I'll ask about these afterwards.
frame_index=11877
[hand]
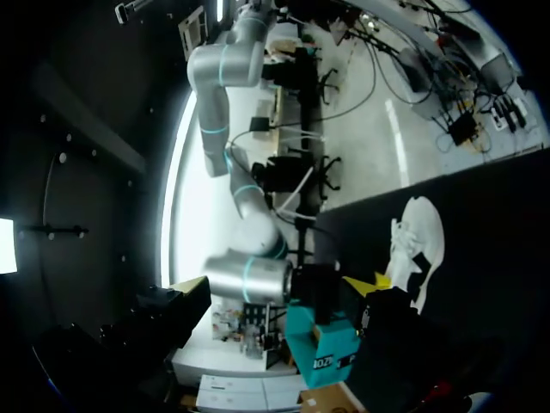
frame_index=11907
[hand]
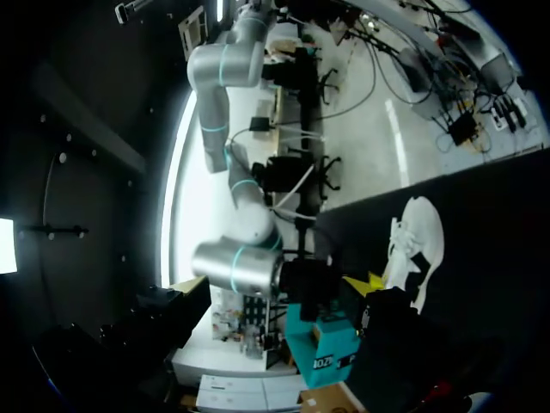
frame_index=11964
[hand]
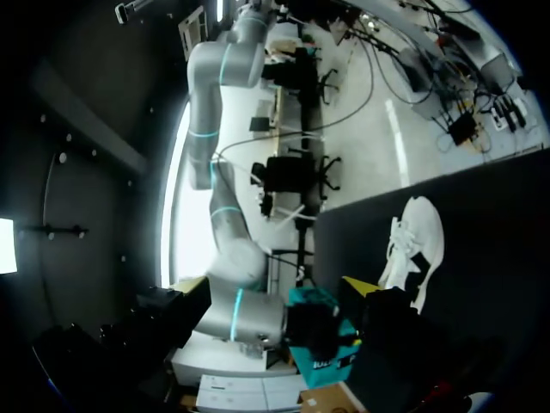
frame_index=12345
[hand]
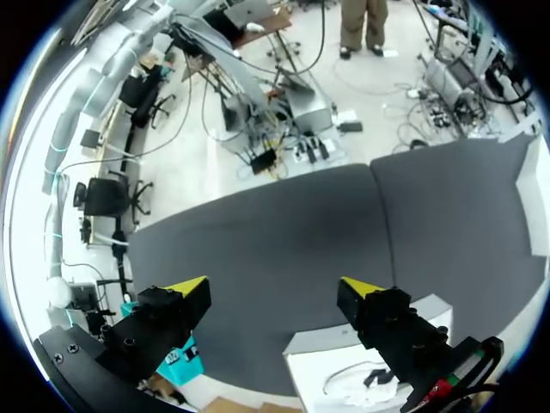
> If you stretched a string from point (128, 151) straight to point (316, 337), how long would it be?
roughly 4.11 meters
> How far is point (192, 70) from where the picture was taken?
roughly 0.83 meters
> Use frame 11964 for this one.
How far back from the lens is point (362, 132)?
roughly 1.68 meters
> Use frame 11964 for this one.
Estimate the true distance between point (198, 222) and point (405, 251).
roughly 3.23 meters
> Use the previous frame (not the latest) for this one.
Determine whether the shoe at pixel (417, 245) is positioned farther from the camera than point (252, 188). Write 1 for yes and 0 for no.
0
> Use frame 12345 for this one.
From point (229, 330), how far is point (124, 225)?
roughly 3.02 meters
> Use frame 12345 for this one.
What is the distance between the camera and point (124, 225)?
roughly 2.27 meters
